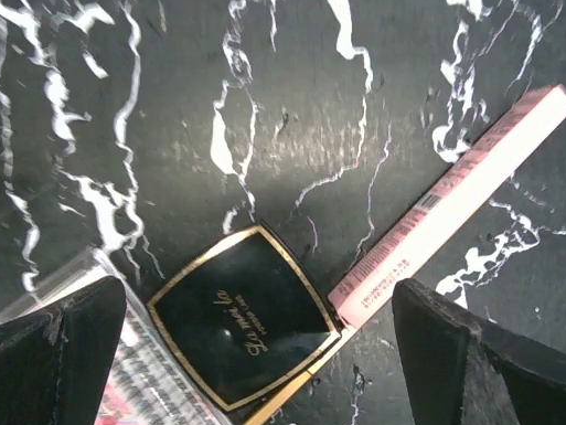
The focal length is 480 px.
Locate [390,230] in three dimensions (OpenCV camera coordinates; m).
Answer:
(0.048, 0.008, 0.216)

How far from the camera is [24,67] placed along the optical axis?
0.208 metres

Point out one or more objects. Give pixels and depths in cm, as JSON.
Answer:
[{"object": "square black compact", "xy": [243, 317], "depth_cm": 19.6}, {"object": "rectangular palette", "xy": [161, 421], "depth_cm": 21.6}, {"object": "thin pink stick", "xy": [457, 195], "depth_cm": 19.8}]

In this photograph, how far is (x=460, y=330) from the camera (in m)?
0.096

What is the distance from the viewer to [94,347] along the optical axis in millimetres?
124

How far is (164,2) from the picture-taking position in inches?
8.20

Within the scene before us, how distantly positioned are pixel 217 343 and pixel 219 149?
8.4 cm

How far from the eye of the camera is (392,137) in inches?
8.45

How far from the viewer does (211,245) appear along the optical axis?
212 mm

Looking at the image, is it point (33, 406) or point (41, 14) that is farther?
point (41, 14)

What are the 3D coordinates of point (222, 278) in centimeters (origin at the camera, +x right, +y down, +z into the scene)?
(-2.5, 2.7, 19.6)

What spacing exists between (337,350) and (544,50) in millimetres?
164

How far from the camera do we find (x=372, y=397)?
0.221m

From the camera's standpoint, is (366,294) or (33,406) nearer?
(33,406)

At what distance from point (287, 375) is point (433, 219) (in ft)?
0.294

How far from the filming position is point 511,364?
7.7cm

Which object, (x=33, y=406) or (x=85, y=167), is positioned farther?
(x=85, y=167)

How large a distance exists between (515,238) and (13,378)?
0.206m
